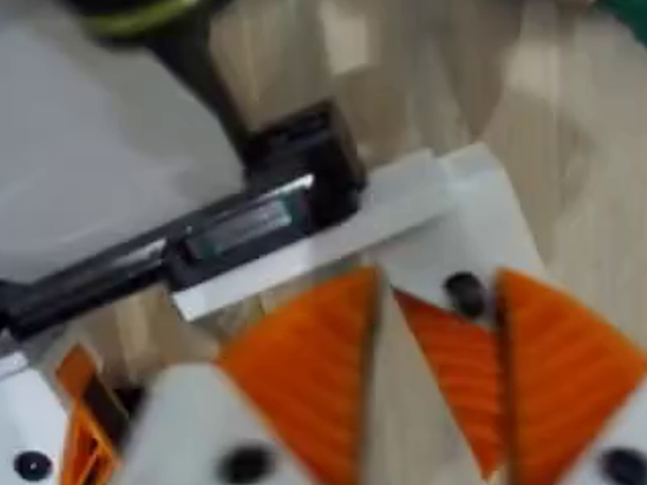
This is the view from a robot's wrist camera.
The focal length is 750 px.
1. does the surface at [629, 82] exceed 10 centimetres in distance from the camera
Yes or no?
yes
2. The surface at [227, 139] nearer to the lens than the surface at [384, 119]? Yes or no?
yes
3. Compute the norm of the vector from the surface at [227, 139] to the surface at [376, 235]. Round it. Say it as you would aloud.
four centimetres
